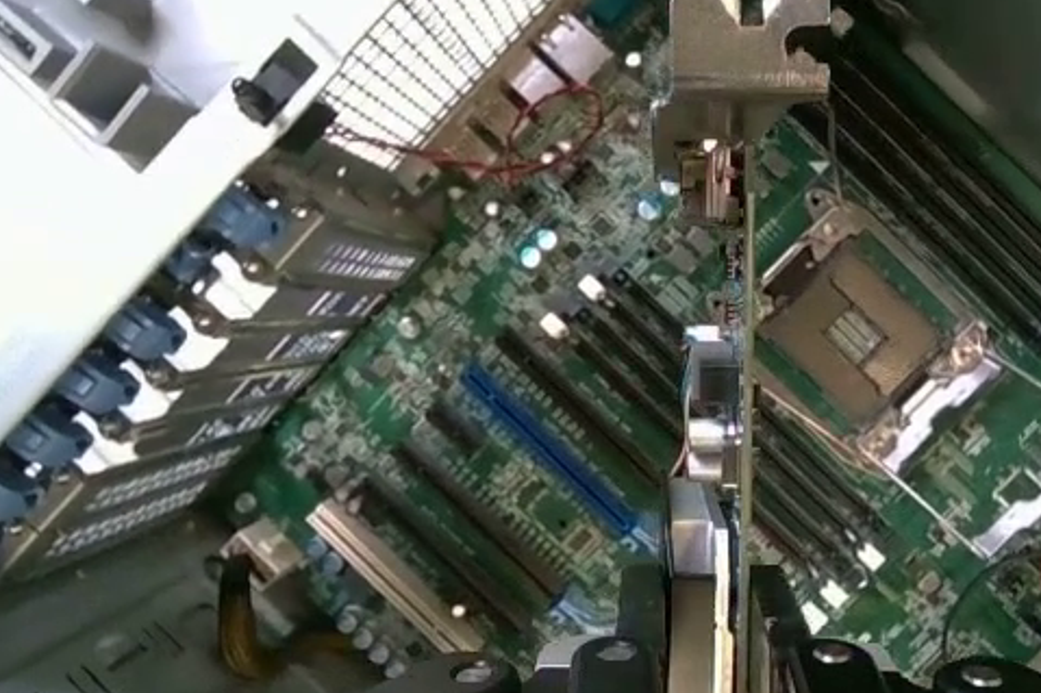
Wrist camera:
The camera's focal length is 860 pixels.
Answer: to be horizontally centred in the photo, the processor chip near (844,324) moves left.
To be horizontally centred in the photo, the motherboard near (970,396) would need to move left.
